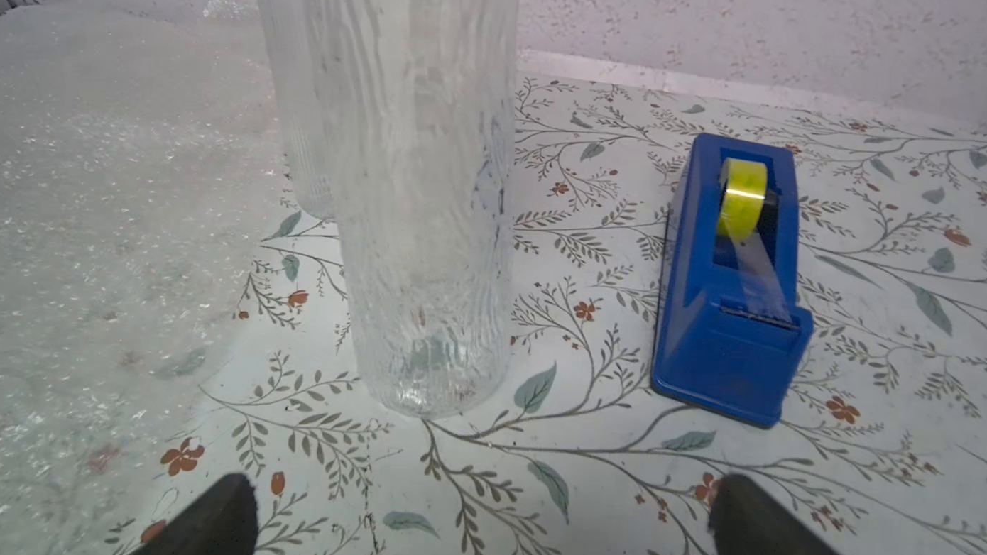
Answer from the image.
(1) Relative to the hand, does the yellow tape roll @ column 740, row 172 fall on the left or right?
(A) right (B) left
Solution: (A) right
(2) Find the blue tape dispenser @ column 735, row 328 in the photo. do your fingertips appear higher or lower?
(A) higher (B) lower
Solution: (B) lower
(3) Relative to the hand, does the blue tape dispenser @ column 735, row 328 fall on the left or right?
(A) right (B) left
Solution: (A) right
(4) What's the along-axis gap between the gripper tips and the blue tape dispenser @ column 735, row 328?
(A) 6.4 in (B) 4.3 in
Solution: (B) 4.3 in
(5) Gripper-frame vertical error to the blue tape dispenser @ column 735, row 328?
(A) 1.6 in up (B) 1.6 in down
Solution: (B) 1.6 in down
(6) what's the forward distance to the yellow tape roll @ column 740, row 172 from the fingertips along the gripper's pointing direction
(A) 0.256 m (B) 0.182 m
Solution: (B) 0.182 m
